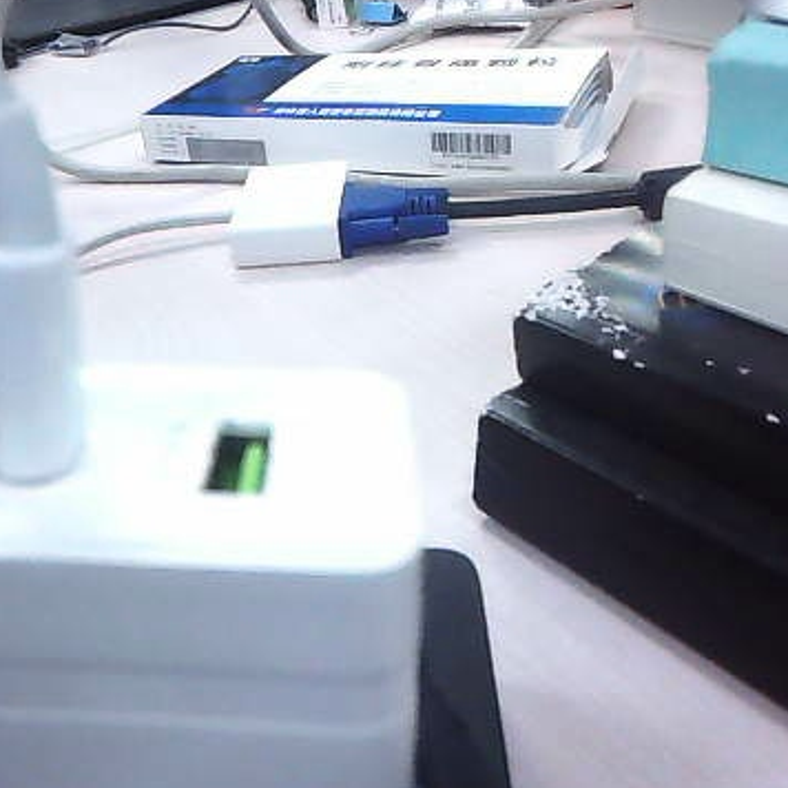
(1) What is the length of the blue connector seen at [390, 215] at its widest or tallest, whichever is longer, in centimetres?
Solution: 3.7 centimetres
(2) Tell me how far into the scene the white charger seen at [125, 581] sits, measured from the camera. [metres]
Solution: 0.067 metres
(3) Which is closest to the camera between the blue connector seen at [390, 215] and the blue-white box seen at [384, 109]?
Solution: The blue connector
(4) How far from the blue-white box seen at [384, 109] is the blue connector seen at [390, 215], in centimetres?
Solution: 8.4 centimetres
